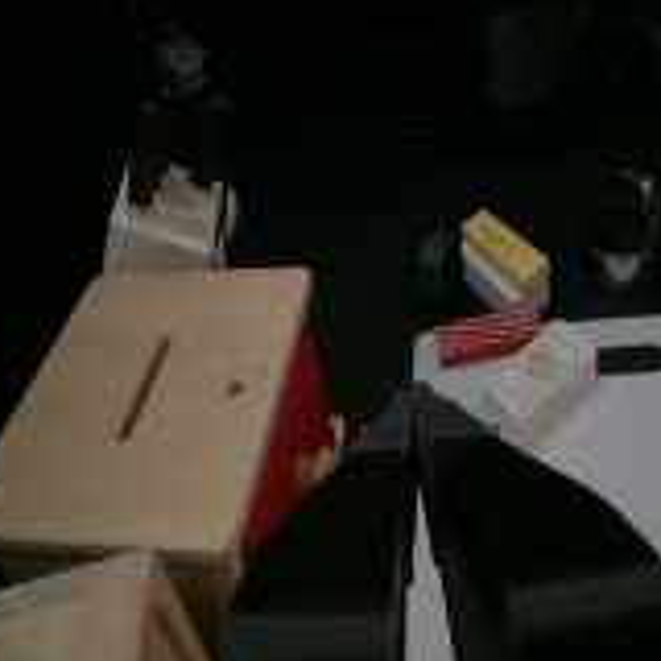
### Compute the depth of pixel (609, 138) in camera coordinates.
0.580m

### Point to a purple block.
This photo doesn't show any purple block.

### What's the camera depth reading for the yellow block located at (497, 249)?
0.466m

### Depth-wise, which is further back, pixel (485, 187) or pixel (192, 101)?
pixel (485, 187)

